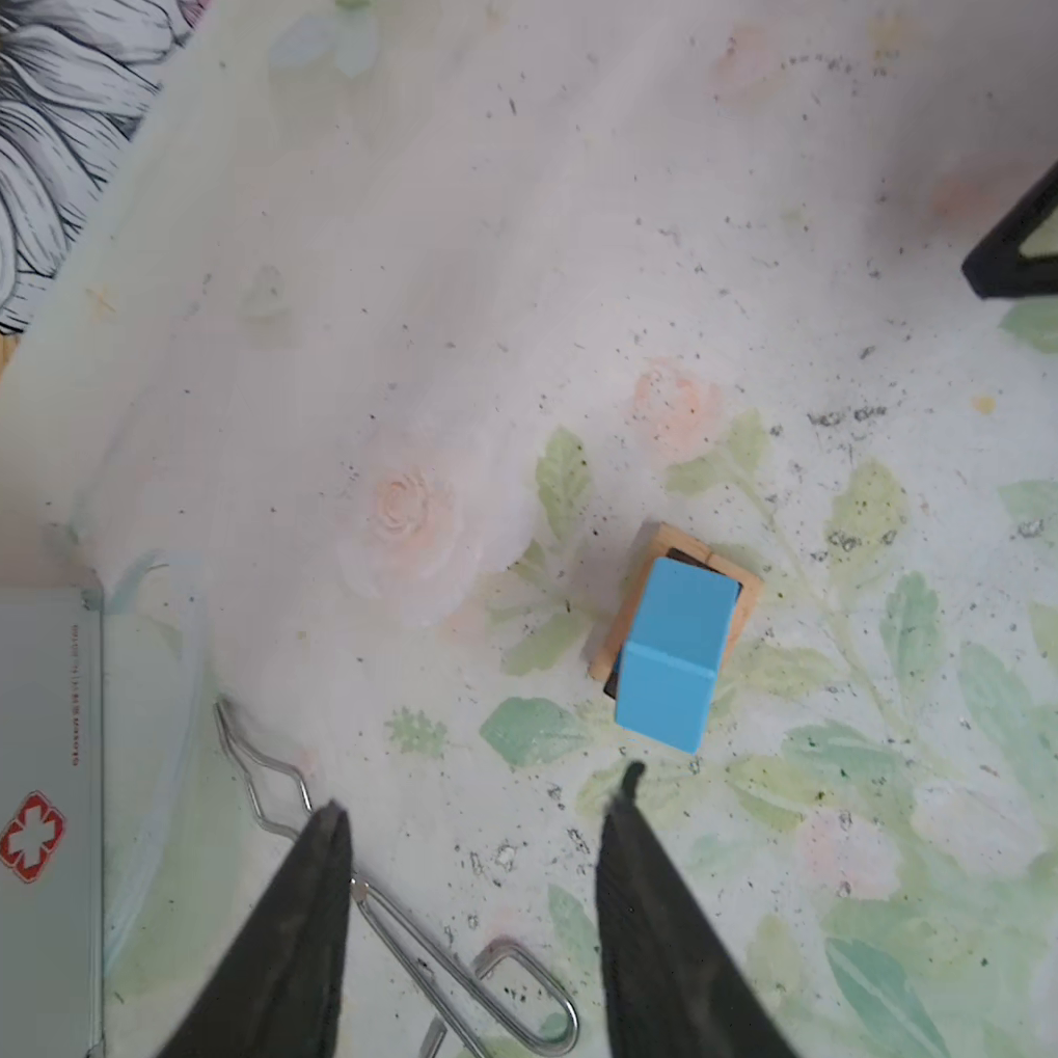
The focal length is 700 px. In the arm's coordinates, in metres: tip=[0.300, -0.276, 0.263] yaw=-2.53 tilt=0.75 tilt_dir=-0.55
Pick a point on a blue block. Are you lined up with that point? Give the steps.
Blue block: pixel (671, 657)
Where the gripper would land, going straight down: (626, 712)
Error right in the picture ≈ 0.016 m
Error up in the picture ≈ 0.018 m
Picture right, in the arm's axes = (cos(yaw), sin(yaw)) = (cos(-2.53), sin(-2.53)) = (-0.819, -0.574)
Picture up, in the arm's axes = (-sin(yaw), cos(yaw)) = (0.574, -0.819)
Move = error right * picture right + error up * picture up = 0.016 * (-0.819, -0.574) + 0.018 * (0.574, -0.819) = (-0.003, -0.024) m
New position = tip + move = (0.300, -0.276) + (-0.003, -0.024) = (0.297, -0.300) m
Distance to move = sqrt((-0.003)^2 + (-0.024)^2) = 0.024 m
Lined up (within 0.02 m)? 0.024 >= 0.02, so no
